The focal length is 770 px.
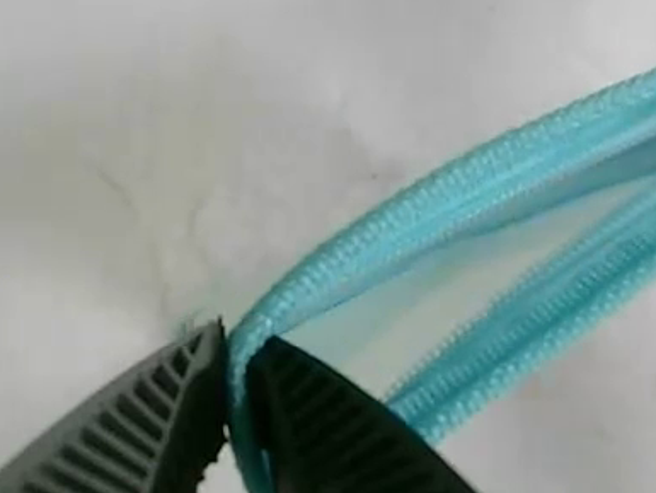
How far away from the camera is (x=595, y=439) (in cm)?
31.7

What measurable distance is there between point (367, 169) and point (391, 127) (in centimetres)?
2.3

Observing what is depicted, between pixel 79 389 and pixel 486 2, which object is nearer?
pixel 79 389

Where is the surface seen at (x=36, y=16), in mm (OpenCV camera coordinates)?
(-134, -105, 339)

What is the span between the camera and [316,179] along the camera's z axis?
1.088 feet

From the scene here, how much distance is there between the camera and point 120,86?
1.097 feet

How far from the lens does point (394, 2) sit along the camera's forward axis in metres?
0.35

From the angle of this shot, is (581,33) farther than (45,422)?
Yes

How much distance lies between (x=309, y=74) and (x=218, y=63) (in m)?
0.04

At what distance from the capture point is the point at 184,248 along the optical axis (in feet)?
1.05

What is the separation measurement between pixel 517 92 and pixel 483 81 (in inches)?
0.62

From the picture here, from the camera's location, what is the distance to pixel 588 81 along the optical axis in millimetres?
352

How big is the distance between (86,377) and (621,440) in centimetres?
21.2

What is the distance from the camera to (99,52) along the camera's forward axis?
33.7 centimetres

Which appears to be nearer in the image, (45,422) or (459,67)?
(45,422)

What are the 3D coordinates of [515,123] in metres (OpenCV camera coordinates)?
(0.083, -0.055, 0.345)

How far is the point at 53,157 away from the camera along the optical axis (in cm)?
32.5

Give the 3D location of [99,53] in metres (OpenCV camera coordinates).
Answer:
(-0.103, -0.087, 0.337)

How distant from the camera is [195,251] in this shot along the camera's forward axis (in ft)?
1.05

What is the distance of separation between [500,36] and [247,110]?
0.397ft

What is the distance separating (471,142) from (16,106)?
202mm
